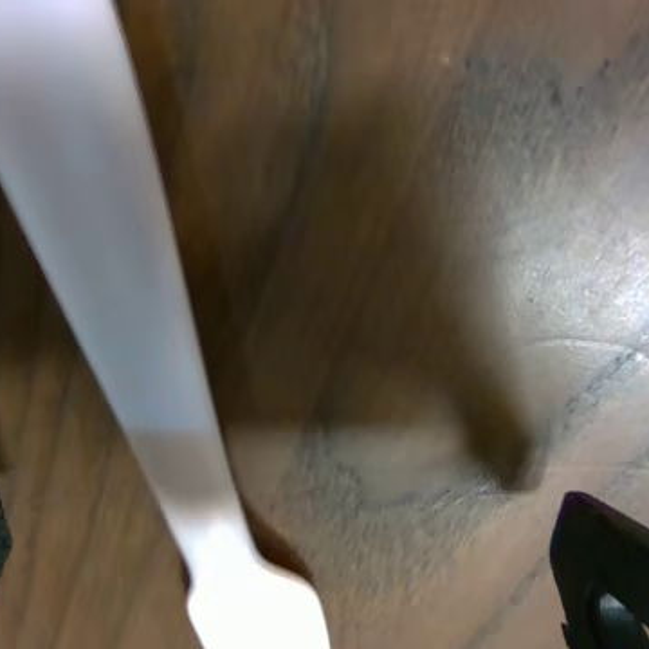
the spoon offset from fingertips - 0.030 m left, 0.071 m up and 0.008 m forward
